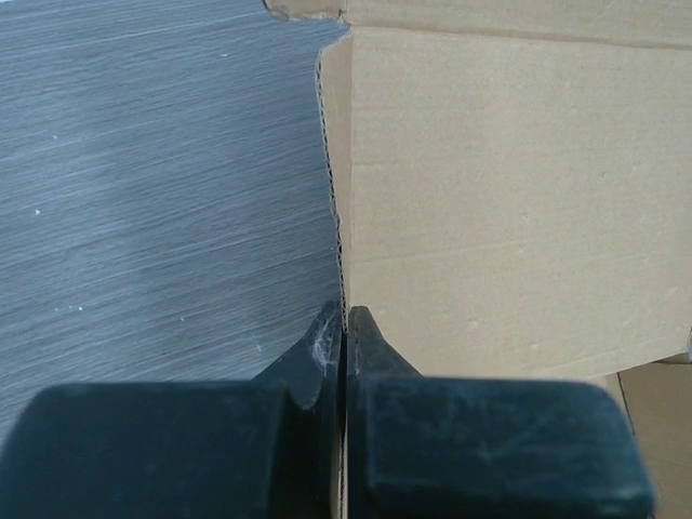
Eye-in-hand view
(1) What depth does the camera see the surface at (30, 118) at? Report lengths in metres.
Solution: 0.29 m, roughly.
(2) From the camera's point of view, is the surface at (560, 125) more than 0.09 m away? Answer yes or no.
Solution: Yes.
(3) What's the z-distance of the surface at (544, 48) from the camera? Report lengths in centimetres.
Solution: Roughly 20 cm.
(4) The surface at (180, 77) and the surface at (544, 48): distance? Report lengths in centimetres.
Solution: Straight line: 25 cm.
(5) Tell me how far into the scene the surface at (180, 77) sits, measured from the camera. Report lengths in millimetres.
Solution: Estimated at 312 mm.
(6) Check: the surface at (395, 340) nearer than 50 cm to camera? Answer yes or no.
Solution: Yes.
